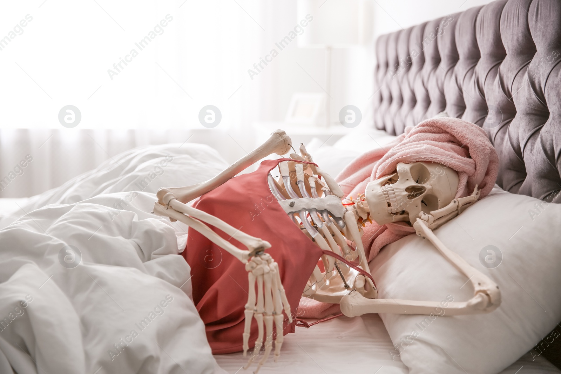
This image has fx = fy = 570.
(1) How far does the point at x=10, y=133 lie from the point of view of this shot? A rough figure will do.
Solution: 260 cm.
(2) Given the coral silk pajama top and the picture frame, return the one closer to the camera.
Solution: The coral silk pajama top.
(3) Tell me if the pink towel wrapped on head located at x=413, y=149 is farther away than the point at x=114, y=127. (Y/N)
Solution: N.
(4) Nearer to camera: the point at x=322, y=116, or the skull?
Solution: The skull.
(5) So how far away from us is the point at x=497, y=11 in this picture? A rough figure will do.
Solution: 128 cm.
